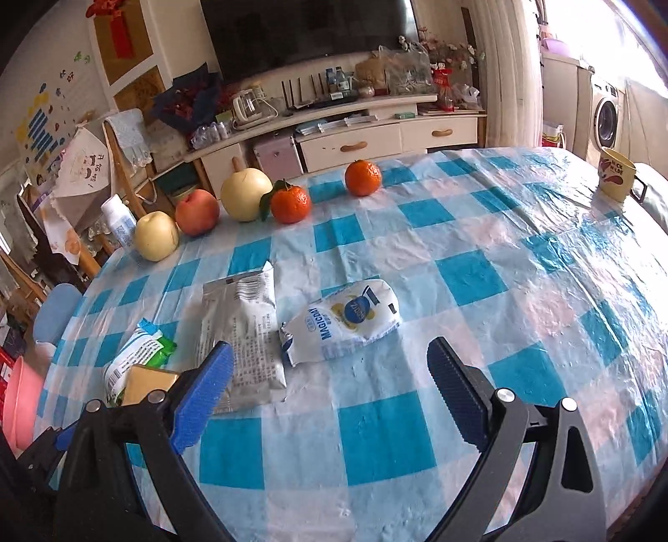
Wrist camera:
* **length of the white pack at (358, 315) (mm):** 93
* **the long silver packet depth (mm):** 212
